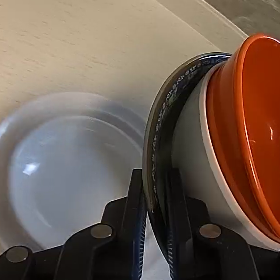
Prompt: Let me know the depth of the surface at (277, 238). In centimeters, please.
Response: 9.9

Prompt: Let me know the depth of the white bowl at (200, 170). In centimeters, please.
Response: 10.4

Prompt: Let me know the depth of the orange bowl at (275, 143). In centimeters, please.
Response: 16.4

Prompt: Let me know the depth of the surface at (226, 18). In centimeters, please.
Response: 58.3

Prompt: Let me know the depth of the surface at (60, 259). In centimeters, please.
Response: 6.8

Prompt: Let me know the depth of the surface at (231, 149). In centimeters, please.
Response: 9.8

